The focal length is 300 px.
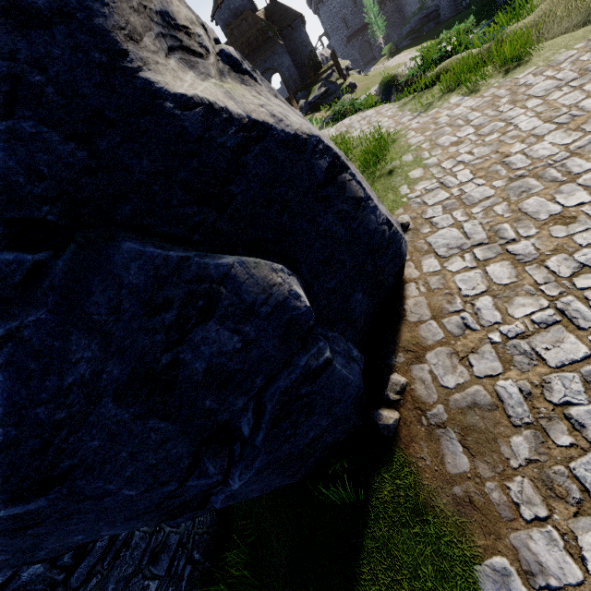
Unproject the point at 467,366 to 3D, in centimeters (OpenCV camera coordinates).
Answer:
(176, 72, 303)

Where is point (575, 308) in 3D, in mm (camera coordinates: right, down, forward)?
(2706, 129, 2854)

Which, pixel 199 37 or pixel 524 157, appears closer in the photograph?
pixel 199 37

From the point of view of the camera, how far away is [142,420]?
1.64 metres

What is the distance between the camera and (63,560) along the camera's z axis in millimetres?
3822

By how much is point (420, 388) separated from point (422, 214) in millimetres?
2730

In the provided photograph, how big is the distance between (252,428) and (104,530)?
3.66ft

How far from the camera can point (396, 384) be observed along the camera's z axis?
3.16 metres

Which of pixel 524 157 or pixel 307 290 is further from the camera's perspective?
pixel 524 157

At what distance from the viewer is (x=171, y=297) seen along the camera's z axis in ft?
5.54

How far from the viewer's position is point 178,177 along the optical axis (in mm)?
1695

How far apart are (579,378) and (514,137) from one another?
4.09 meters

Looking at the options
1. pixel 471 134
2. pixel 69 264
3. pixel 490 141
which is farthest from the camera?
pixel 471 134

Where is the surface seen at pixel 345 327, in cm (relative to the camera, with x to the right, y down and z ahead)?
(50, 32, 295)

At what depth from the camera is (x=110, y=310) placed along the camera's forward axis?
1.55m

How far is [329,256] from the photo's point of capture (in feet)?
8.25

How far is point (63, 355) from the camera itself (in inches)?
57.6

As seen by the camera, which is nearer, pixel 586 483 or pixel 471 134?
pixel 586 483

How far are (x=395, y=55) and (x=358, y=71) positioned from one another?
406 inches

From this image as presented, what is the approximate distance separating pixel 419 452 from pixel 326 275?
195 centimetres

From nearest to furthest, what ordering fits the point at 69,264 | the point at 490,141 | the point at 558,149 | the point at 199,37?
the point at 69,264 < the point at 199,37 < the point at 558,149 < the point at 490,141

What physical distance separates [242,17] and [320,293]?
4356 centimetres

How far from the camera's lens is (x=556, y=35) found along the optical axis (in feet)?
20.5
